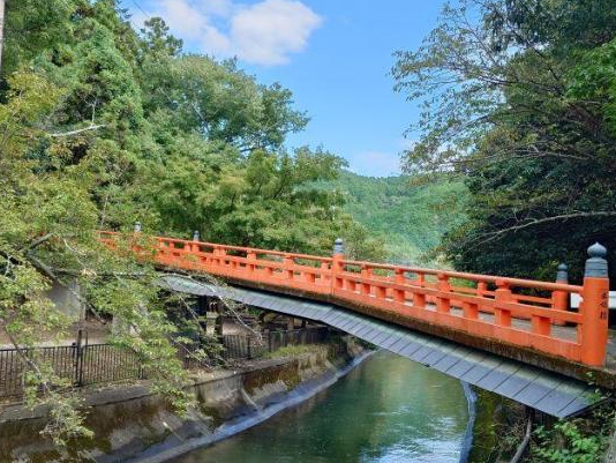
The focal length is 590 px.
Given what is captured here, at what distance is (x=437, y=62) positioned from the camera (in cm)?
1550

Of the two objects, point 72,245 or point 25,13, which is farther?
point 25,13

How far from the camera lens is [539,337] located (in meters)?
8.29

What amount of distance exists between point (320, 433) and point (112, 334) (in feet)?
31.2

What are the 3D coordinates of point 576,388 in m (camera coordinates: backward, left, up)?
(-7.68, -3.25, -1.94)

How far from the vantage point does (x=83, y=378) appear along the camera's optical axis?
1346 cm

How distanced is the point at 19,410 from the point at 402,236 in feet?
220

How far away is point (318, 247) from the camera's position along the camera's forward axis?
23963 millimetres

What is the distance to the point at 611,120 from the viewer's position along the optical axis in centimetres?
1325

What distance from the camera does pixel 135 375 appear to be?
15.3 meters

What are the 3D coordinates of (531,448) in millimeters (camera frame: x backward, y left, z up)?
(-7819, -2789, -2751)

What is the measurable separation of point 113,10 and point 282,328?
20912 mm

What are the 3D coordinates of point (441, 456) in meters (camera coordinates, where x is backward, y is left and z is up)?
(-16.03, -3.47, -5.95)

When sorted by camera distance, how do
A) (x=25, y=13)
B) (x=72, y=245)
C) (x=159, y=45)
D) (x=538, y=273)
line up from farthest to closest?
(x=159, y=45) > (x=538, y=273) > (x=25, y=13) > (x=72, y=245)

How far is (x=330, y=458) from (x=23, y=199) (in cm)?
1018

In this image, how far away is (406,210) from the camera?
80.9 m

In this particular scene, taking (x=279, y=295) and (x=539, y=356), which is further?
(x=279, y=295)

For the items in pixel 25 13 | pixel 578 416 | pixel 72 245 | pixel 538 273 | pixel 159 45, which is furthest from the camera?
pixel 159 45

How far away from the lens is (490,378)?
9.00 m

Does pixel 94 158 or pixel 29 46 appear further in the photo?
pixel 29 46

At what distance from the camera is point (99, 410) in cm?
1271

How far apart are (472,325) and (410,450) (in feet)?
27.5

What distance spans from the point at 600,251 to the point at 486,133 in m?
9.75
